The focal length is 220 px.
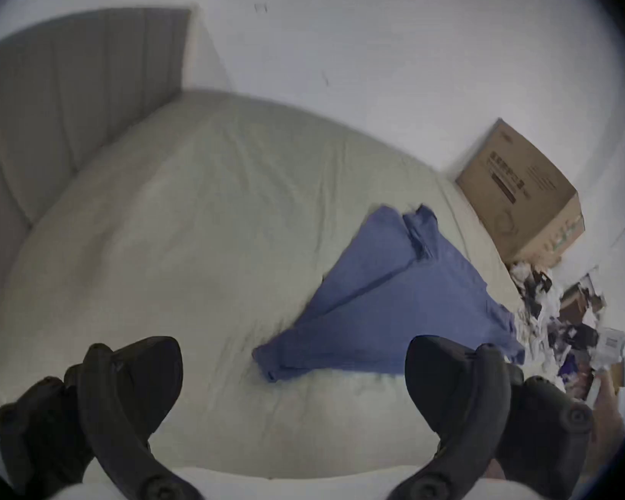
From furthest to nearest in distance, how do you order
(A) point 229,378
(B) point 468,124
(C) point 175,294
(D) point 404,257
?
1. (B) point 468,124
2. (D) point 404,257
3. (C) point 175,294
4. (A) point 229,378

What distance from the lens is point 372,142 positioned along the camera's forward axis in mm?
928

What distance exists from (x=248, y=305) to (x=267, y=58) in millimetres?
902

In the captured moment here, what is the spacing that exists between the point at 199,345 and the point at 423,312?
0.40m

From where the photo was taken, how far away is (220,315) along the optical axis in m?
0.27

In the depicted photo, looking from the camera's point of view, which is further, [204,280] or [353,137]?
[353,137]

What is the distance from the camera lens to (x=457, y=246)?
0.65 metres

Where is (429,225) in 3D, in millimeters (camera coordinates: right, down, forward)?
(339, -66, 567)

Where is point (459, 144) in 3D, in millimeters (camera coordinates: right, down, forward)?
(807, -551, 913)

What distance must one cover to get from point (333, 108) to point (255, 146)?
48.9cm

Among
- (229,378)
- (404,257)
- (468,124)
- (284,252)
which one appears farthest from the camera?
(468,124)

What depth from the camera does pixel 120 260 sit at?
0.24m

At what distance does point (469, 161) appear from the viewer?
3.229 ft

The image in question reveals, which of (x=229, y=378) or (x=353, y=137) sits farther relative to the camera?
(x=353, y=137)

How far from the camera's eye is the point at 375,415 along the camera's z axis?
9.93 inches

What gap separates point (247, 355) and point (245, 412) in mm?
75

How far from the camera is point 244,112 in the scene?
0.69m

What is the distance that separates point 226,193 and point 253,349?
29.8 cm

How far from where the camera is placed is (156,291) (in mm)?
247

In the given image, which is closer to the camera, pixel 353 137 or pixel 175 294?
pixel 175 294

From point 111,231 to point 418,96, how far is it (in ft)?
3.81

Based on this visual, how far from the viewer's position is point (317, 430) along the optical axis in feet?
0.72

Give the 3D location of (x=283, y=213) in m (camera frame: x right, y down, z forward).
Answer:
(-0.058, -0.073, 0.427)
